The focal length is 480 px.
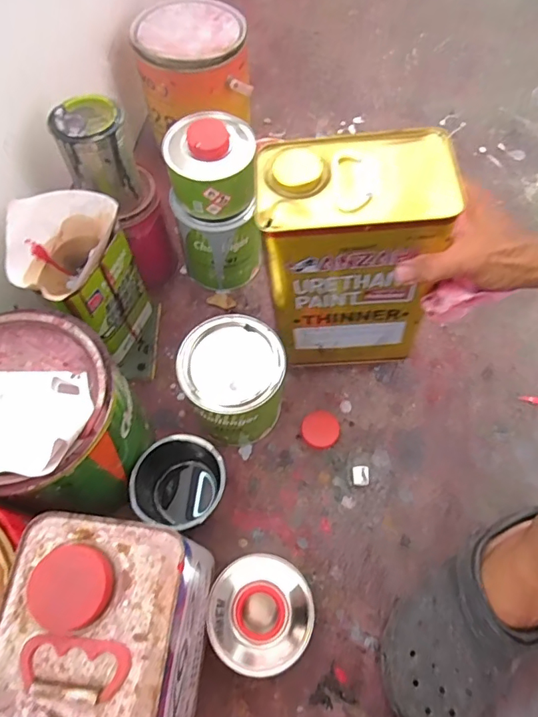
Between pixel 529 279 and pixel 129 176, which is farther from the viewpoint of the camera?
pixel 129 176

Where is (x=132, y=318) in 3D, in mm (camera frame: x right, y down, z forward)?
(-170, -49, 592)

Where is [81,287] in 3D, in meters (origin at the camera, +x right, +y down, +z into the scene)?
(-0.185, -0.070, 0.470)

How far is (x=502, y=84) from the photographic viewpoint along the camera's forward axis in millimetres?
857

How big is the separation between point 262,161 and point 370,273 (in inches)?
5.55

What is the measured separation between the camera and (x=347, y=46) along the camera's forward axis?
90.1 centimetres

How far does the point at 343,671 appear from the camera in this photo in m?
0.485

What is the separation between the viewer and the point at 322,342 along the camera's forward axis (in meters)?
0.546

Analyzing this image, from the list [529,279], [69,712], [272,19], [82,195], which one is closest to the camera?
[69,712]

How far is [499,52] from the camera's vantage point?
0.896 metres

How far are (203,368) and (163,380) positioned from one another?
6.28 inches

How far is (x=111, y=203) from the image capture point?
0.498m

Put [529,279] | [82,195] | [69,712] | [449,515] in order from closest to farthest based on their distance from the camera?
[69,712]
[529,279]
[82,195]
[449,515]

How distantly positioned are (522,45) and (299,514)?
37.96 inches

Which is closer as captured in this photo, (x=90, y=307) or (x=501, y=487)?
(x=90, y=307)

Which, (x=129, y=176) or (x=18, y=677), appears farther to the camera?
(x=129, y=176)

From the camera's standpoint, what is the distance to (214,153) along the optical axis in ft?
1.681

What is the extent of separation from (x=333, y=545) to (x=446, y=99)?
2.529 feet

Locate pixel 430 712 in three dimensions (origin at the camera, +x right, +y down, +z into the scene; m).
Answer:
(0.147, 0.323, 0.435)

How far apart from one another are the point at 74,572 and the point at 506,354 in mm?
575

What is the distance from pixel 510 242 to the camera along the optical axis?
1.381 ft

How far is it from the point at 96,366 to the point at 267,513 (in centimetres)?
26.3

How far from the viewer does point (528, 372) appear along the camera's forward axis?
627 millimetres
